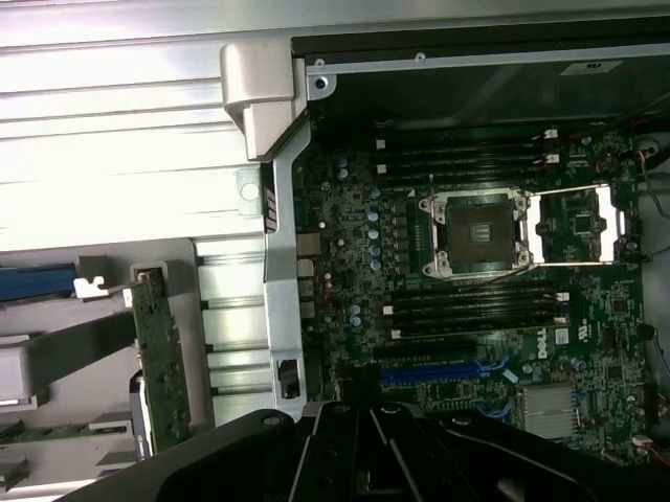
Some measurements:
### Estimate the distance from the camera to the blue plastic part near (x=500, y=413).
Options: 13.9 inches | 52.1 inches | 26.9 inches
13.9 inches

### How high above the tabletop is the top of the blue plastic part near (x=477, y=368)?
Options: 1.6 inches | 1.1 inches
1.1 inches

